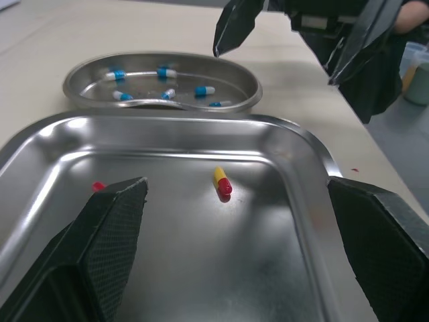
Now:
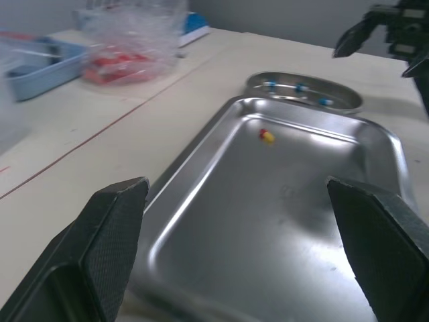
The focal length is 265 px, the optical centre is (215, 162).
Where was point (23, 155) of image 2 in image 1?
out of view
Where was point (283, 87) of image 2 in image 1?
[137, 77]
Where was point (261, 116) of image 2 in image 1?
[93, 150]
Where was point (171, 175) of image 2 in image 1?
out of view
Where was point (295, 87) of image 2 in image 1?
[156, 73]
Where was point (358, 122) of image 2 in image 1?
[262, 125]
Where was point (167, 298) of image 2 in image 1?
out of view
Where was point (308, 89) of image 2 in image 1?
[177, 73]
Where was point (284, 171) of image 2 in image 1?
[145, 294]
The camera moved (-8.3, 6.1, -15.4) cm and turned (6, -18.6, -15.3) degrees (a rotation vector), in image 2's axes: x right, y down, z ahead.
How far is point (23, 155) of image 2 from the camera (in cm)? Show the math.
Same point in image 1: out of view, so can't triangulate
Estimated depth ≈ 27.3 cm
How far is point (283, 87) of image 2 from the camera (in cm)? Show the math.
Same point in image 1: (137, 77)
Lens distortion: small
Corrected for the turn = (137, 77) rotated by (-6, 18.6, 15.3) degrees = (245, 103)
Parallax in x = 245 - 283 = -38 px
Pixels from centre = 245 - 215 = 30 px
Depth = (focal length · move right - pixels from centre · move ahead) / parallax = (265 · (-8.3) - 30 · (-15.4)) / (-38) = (-2199.5 - (-462)) / (-38) = -1737.5 / (-38) = 45.7 cm
